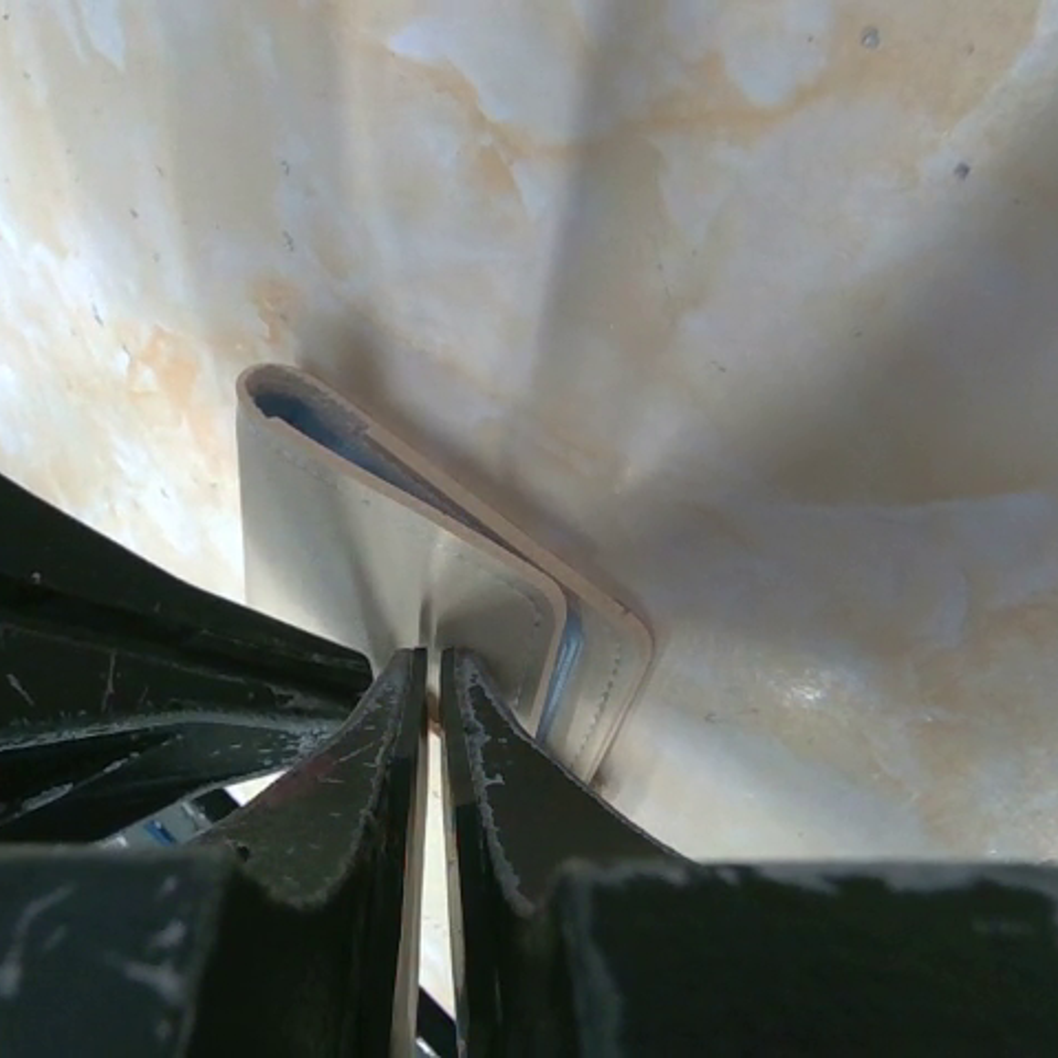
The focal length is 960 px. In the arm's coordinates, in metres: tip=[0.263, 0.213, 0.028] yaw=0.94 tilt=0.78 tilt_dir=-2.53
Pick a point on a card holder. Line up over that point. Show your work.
Card holder: at (342, 530)
Spot straight below the gripper: (506, 615)
Offset right in the picture ≈ -0.024 m
Offset up in the picture ≈ 0.014 m
Picture right, in the arm's axes = (cos(yaw), sin(yaw)) = (cos(0.94), sin(0.94)) = (0.590, 0.808)
Picture up, in the arm's axes = (-sin(yaw), cos(yaw)) = (-0.808, 0.590)
Move = offset right · picture right + offset up · picture up = -0.024 · (0.590, 0.808) + 0.014 · (-0.808, 0.590) = (-0.025, -0.011) m
Goal = tip + move = (0.263, 0.213) + (-0.025, -0.011) = (0.238, 0.202) m
Length of the move = √((-0.025)² + (-0.011)²) = 0.027 m
Lined up to begin with (within 0.02 m)? 0.027 ≥ 0.02, so no
